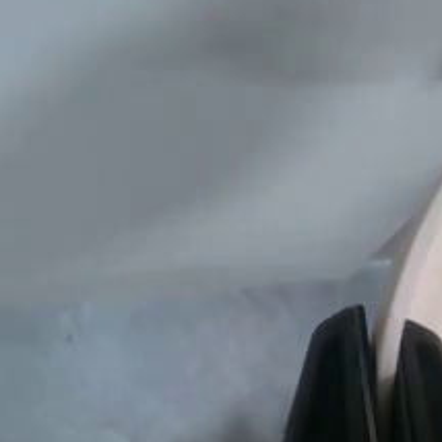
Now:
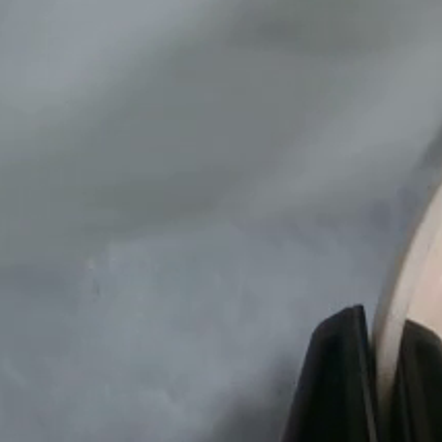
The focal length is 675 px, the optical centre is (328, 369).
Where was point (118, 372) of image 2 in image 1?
[83, 417]
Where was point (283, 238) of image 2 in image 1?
[243, 305]
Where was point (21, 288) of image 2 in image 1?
out of view
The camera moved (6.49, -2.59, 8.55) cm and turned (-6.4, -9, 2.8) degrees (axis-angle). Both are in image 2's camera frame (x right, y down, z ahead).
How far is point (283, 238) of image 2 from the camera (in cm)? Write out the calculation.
Same point in image 1: (243, 305)
Lens distortion: small
With the camera's turn undone = (243, 305) rotated by (6.4, 9, -2.8) degrees = (344, 230)
Shift in x = 344 − 283 = 61 px
Pixels from centre = 344 − 328 = 16 px
Depth = (focal length × move right − pixels from centre × move ahead) / shift = (675 × 6.49 − 16 × 8.55) / 61 = (4380.75 − 136.8) / 61 = 4243.95 / 61 = 69.6 cm
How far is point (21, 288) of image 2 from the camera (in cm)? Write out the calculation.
Same point in image 1: out of view, so can't triangulate
Depth ≈ 68.6 cm
